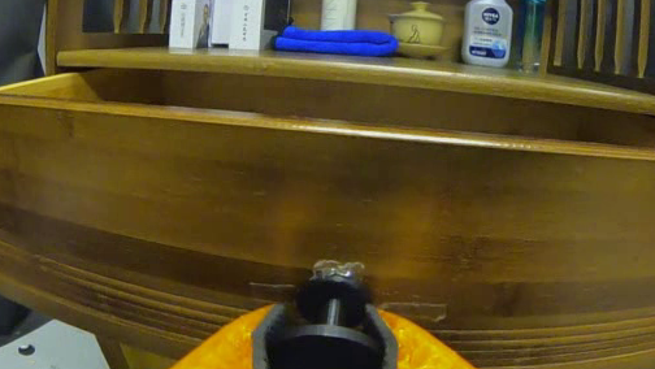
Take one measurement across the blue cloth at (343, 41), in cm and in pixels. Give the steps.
True span ≈ 13.1 cm
Edges: (277, 37), (397, 45)
Apparent span = sqrt((397 - 277)^2 + (45 - 37)^2) = 120 px
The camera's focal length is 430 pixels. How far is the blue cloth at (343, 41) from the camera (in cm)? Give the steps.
Distance from the camera = focal length * true span / apparent span = 430 * 13.1 / 120 = 46.9 cm
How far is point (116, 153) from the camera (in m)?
0.144
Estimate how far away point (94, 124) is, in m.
0.141
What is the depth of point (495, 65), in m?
0.515
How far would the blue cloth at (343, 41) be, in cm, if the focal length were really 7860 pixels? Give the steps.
Distance from the camera = focal length * true span / apparent span = 7860 * 13.1 / 120 = 858.0 cm
